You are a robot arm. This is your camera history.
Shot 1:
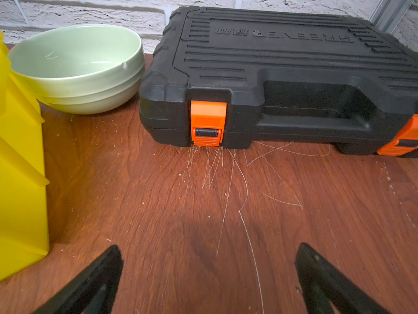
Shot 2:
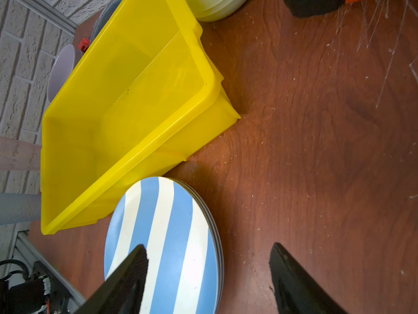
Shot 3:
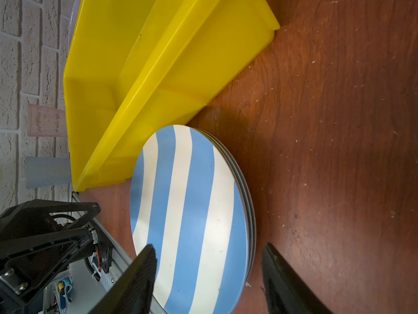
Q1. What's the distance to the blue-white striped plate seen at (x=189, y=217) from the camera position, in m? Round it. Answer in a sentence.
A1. The scene depth at the blue-white striped plate seen at (x=189, y=217) is 0.19 metres.

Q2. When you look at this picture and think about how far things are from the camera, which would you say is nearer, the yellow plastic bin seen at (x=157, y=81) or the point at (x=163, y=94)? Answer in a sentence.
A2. Weighing the yellow plastic bin seen at (x=157, y=81) against the point at (x=163, y=94) for camera distance, the nearer is the yellow plastic bin seen at (x=157, y=81).

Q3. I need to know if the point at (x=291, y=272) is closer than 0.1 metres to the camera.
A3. Yes

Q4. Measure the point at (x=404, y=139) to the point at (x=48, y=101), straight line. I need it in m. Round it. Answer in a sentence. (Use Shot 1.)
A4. Going straight from the point at (x=404, y=139) to the point at (x=48, y=101) covers 0.40 metres.

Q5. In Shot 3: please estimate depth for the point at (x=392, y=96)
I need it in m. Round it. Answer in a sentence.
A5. Seen from the camera, the point at (x=392, y=96) lies at a depth of 0.12 metres.

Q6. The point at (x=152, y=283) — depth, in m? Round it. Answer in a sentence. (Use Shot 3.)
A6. The point at (x=152, y=283) lies at roughly 0.09 metres from the camera.

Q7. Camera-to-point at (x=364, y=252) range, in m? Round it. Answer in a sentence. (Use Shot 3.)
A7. Looking through the camera, the point at (x=364, y=252) is about 0.13 metres away.

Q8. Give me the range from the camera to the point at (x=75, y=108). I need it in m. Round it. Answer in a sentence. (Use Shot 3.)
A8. The camera's distance to the point at (x=75, y=108) comes out to 0.35 metres.

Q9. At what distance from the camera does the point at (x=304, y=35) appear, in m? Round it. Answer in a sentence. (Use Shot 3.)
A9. The distance between the lens and the point at (x=304, y=35) is 0.15 metres.

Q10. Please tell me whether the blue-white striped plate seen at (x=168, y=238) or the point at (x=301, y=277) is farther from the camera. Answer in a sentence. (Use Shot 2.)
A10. For the blue-white striped plate seen at (x=168, y=238) versus the point at (x=301, y=277), the deeper object is the blue-white striped plate seen at (x=168, y=238).

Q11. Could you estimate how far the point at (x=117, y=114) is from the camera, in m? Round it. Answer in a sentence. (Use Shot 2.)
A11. The distance from the camera to the point at (x=117, y=114) is 0.39 metres.

